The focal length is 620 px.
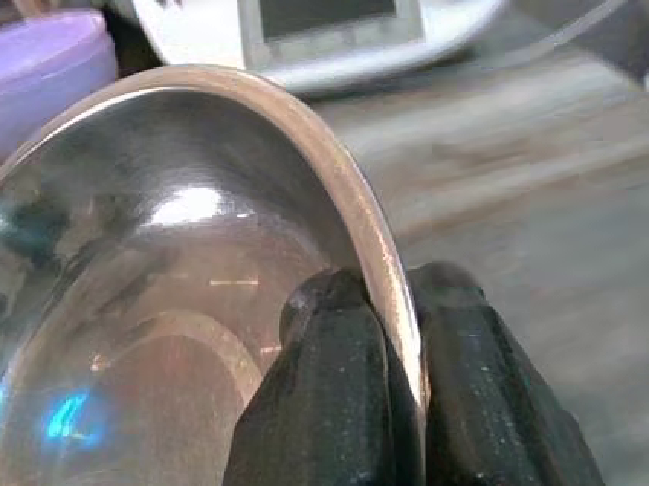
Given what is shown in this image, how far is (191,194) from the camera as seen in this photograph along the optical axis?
0.520 ft

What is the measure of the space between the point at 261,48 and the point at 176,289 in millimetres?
251

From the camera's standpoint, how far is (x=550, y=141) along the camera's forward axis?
0.882 ft

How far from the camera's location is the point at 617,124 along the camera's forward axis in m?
0.267

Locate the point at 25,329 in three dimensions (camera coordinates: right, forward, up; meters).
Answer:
(-0.089, 0.183, -0.026)

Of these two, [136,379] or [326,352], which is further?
[136,379]

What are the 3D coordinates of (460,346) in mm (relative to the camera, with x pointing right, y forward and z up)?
(16, 70, -12)

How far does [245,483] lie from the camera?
0.198 ft

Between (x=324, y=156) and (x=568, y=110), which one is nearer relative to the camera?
(x=324, y=156)

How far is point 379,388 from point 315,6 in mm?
341

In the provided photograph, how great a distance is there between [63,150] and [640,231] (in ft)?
0.597

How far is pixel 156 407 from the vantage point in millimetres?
152

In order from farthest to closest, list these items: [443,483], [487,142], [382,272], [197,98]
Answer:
1. [487,142]
2. [197,98]
3. [382,272]
4. [443,483]

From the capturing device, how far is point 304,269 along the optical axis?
133 millimetres

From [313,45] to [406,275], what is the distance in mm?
309

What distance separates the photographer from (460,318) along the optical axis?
0.074m

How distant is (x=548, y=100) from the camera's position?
11.87 inches

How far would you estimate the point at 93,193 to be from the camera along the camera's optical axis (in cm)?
17.2

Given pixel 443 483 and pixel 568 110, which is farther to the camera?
pixel 568 110

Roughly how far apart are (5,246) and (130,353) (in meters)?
0.052

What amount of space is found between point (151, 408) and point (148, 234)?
0.047 m

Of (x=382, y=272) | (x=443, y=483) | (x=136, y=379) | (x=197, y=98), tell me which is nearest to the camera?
(x=443, y=483)

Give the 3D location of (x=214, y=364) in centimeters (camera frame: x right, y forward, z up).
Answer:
(-2.6, 14.5, -2.9)
